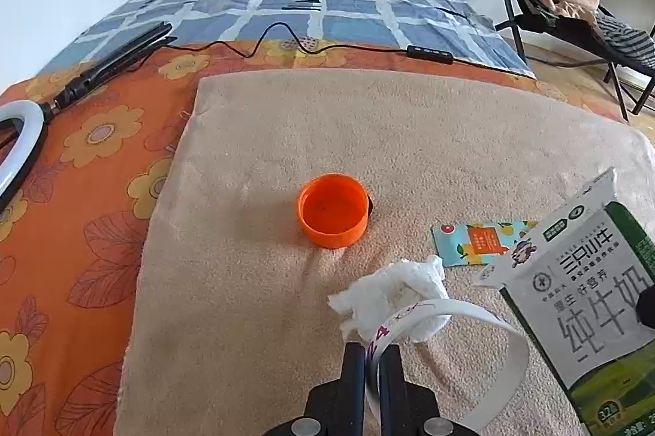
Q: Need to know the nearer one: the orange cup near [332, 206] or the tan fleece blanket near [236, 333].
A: tan fleece blanket
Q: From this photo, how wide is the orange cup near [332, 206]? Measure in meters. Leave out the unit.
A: 0.047
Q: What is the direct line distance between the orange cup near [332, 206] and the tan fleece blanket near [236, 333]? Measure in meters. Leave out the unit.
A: 0.102
